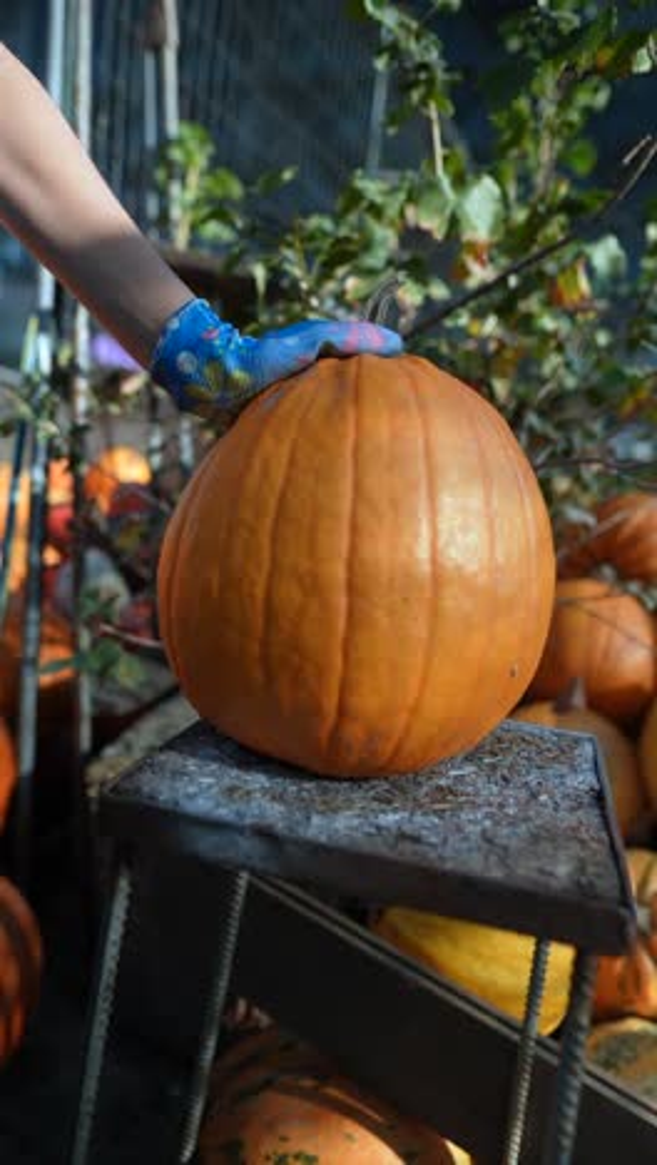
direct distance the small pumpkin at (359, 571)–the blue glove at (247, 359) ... 17.6 cm
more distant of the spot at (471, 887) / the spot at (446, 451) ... the spot at (446, 451)
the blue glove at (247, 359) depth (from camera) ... 91.5 cm
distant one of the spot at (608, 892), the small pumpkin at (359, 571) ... the small pumpkin at (359, 571)
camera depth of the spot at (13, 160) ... 92.0 cm
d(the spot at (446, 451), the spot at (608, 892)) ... 30.6 cm
